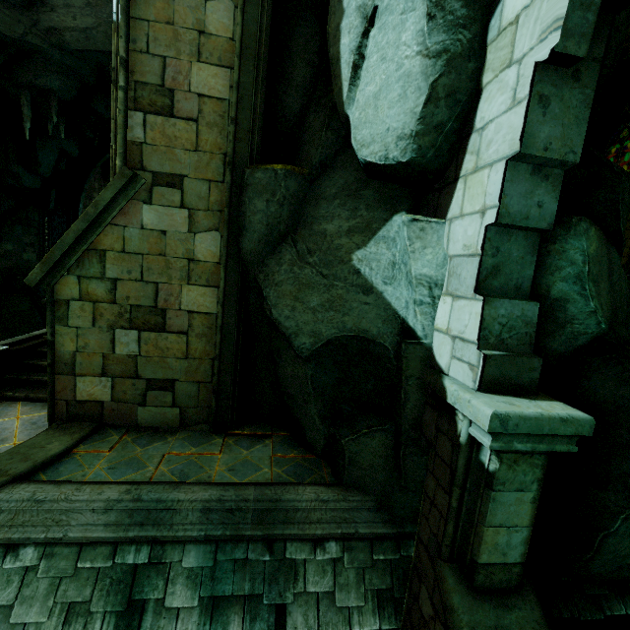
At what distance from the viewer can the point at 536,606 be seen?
9.29 feet

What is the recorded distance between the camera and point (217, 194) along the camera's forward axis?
496 centimetres

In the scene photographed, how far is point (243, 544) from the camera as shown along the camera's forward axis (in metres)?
3.80

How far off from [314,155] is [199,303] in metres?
2.98

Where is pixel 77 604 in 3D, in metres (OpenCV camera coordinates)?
(-2.52, 3.07, 3.33)

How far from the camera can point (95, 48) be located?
13.6 metres

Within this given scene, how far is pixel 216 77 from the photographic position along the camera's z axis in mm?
4711

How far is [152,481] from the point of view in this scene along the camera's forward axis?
4117 mm

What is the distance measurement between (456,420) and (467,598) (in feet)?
5.01

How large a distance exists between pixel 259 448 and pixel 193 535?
64.0 inches

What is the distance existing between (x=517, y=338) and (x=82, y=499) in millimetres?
5130

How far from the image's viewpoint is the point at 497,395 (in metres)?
2.83

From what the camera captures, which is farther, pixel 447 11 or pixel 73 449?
pixel 73 449

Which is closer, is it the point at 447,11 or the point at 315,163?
the point at 447,11

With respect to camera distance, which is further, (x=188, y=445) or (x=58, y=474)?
(x=188, y=445)

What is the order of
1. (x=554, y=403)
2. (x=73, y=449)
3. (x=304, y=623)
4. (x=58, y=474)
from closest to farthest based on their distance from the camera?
(x=554, y=403)
(x=304, y=623)
(x=58, y=474)
(x=73, y=449)

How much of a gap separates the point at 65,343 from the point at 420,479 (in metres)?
5.64

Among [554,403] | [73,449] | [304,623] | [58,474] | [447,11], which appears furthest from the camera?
[73,449]

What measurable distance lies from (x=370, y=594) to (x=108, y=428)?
4595 millimetres

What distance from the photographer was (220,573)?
3.65 m

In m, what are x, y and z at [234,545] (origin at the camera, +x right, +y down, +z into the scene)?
(-0.96, 2.77, 3.77)

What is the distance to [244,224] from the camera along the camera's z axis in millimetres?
4930

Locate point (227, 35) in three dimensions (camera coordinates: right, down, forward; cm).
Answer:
(-129, -412, 465)
